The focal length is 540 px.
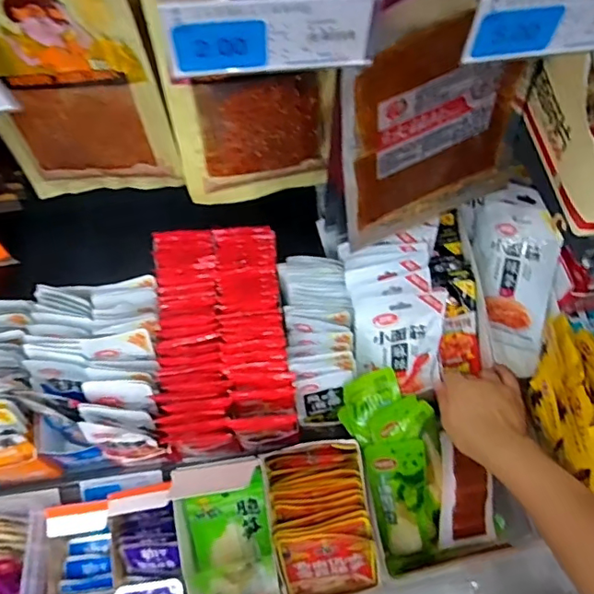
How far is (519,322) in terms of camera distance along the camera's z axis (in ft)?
2.235

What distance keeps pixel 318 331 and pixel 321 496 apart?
175 millimetres

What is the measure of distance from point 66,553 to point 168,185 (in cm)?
41.8

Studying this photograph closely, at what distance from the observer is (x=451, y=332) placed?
0.661m

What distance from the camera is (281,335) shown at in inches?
23.05

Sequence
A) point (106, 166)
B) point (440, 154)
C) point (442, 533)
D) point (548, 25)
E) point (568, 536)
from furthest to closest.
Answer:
point (442, 533)
point (106, 166)
point (440, 154)
point (568, 536)
point (548, 25)

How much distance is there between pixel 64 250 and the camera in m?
0.773

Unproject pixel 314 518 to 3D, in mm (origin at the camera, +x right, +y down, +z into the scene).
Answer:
(18, 226, 561)

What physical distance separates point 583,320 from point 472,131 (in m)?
0.344

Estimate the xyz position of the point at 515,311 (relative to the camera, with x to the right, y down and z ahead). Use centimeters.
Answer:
(27.8, 1.8, 68.0)

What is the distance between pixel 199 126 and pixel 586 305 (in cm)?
52.9

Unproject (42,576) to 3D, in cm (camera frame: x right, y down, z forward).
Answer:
(-25.3, 27.8, 55.6)

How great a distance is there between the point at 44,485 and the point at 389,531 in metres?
0.404

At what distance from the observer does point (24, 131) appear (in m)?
0.508

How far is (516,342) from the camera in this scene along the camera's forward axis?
69.2 centimetres

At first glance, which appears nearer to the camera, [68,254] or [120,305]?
[120,305]

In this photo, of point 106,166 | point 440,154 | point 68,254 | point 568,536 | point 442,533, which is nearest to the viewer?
point 568,536

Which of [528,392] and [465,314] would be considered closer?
[528,392]

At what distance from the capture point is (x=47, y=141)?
0.524m

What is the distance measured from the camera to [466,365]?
66.8 cm

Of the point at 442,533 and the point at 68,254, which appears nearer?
the point at 442,533

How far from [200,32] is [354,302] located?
37.6cm

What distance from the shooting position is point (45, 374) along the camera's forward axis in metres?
0.594
